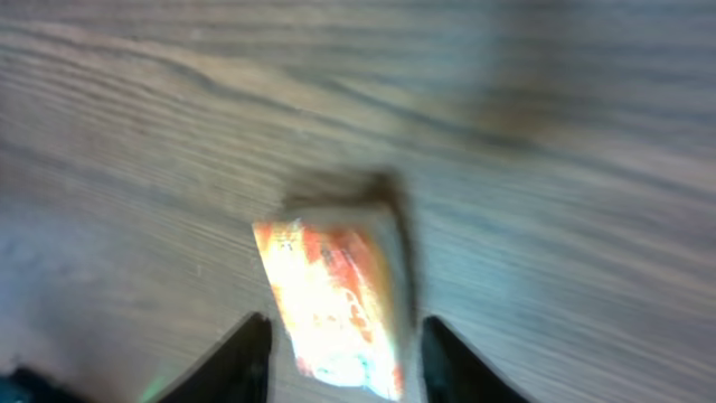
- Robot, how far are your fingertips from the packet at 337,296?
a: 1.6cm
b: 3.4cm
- b
